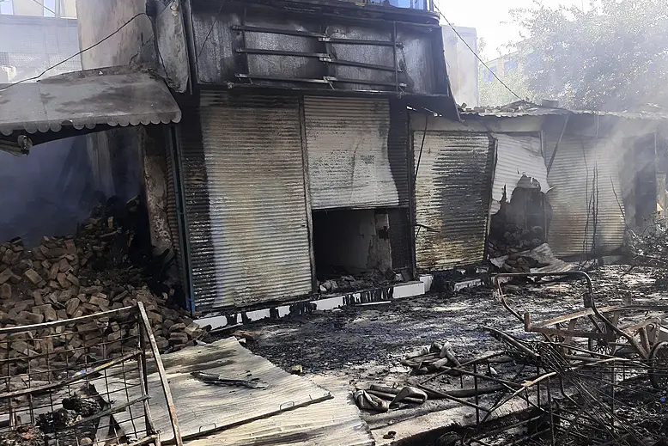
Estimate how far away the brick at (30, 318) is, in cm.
729.7
